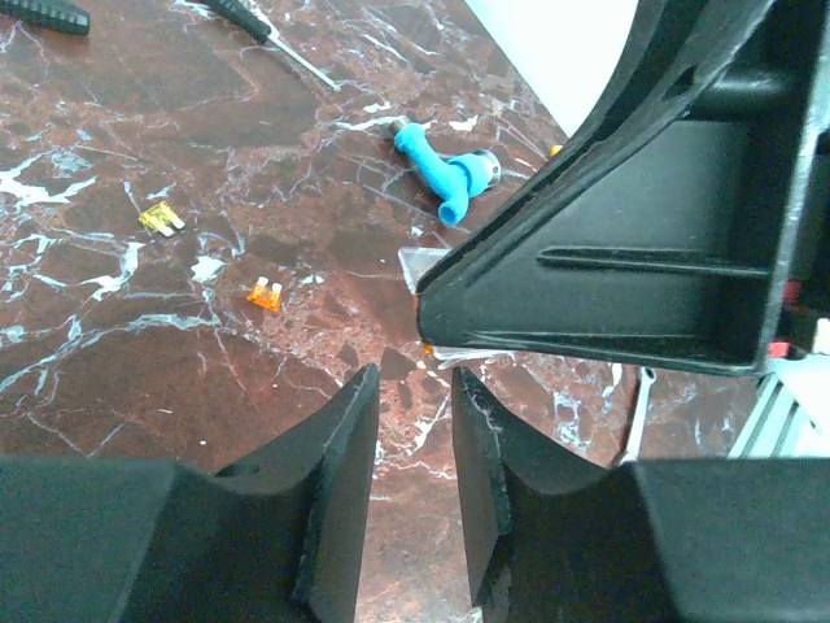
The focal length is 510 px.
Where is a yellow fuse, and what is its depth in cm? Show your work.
Pixel: (160, 217)
Edges: (150, 207), (171, 233)
Size in the image = √((171 - 150)² + (233 - 207)²) = 33 px
Actual size ≈ 2.0 cm
Distance = focal length · actual size / size in the image = 510 · 2.0 / 33 = 30.9 cm
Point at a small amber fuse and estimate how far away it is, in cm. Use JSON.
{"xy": [266, 297], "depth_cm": 30.1}
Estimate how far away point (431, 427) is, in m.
0.320
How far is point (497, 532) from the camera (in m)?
0.070
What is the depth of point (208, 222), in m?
0.309
